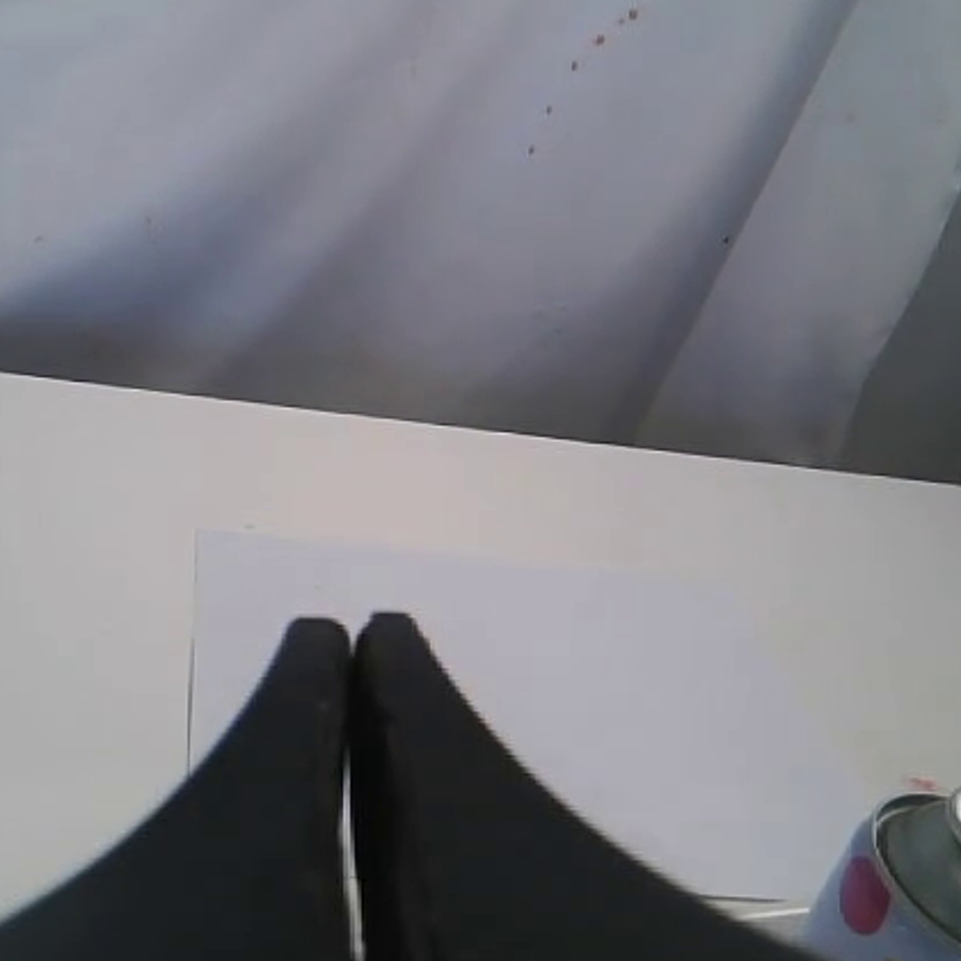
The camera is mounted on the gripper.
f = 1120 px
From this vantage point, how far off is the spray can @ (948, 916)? About 29.2 centimeters from the camera.
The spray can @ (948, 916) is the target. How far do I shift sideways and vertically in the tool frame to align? Go 15.3 centimeters right and 14.5 centimeters down.
